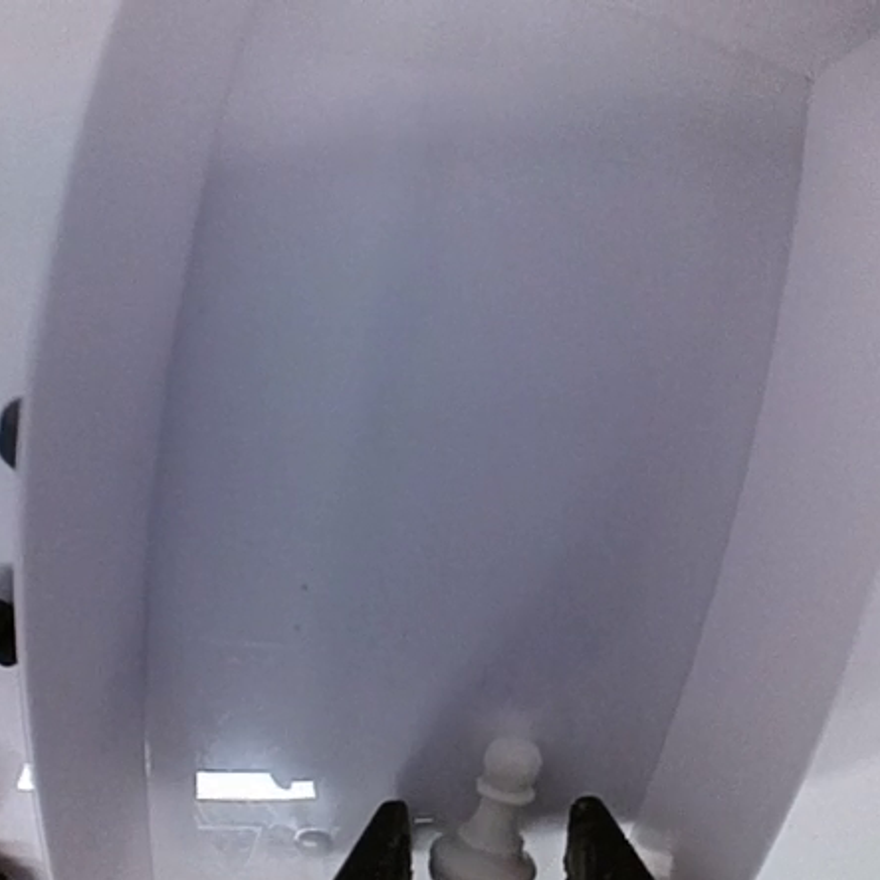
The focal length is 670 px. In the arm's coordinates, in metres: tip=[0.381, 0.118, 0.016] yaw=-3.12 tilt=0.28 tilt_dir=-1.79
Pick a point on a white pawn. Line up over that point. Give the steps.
White pawn: at (478, 863)
Going straight down, the gripper lands at: (492, 830)
Gap right in the image ≈ -0.002 m
Gap up in the image ≈ -0.002 m
Image right, in the arm's axes = (cos(yaw), sin(yaw)) = (cos(-3.12), sin(-3.12)) = (-1.000, -0.022)
Image up, in the arm's axes = (-sin(yaw), cos(yaw)) = (0.022, -1.000)
Move = gap right * image right + gap up * image up = -0.002 * (-1.000, -0.022) + (-0.002) * (0.022, -1.000) = (0.002, 0.002) m
Target = tip + move = (0.381, 0.118) + (0.002, 0.002) = (0.383, 0.120) m
Length of the move = sqrt(0.002^2 + 0.002^2) = 0.003 m
Already lined up (within 0.02 m)? 0.003 < 0.02, so yes
